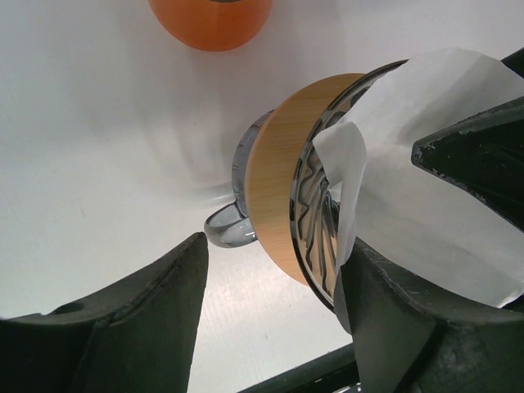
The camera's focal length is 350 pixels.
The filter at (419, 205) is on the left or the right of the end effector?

The answer is right.

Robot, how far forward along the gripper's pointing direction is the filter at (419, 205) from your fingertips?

Roughly 1.1 cm.

